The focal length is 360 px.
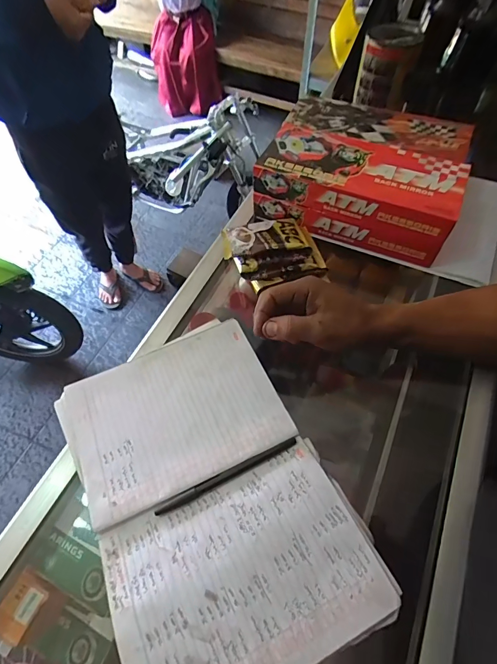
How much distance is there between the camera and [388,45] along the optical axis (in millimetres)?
531

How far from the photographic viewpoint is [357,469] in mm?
763

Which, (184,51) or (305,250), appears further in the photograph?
(184,51)

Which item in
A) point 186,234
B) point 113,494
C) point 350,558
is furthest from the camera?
point 186,234

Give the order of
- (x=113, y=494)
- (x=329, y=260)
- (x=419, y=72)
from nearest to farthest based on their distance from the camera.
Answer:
(x=113, y=494) < (x=329, y=260) < (x=419, y=72)

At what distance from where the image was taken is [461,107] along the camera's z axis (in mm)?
819

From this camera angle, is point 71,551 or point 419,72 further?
point 419,72

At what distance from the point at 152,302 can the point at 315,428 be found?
3.587 ft

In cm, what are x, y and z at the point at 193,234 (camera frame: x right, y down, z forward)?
(-29.5, -52.6, 193.9)

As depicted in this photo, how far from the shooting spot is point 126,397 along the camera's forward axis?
1.308 feet

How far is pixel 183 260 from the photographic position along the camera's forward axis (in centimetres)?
167.5

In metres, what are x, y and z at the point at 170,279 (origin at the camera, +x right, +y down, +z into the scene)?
(-0.373, -0.253, 1.724)

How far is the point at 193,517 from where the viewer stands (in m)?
0.33

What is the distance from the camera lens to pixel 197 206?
6.373ft

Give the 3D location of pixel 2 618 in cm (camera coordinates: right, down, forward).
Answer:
(-22.5, 26.2, 33.0)

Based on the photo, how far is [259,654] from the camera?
0.27 metres

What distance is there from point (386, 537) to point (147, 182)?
1684 millimetres

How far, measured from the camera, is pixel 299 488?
0.33 metres

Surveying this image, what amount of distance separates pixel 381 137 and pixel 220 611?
58.0 cm

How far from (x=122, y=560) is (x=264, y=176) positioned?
46.0 centimetres

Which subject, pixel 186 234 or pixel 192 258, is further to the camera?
pixel 186 234

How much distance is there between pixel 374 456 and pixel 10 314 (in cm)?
134.4

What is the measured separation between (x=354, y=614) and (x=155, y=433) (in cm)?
23.4
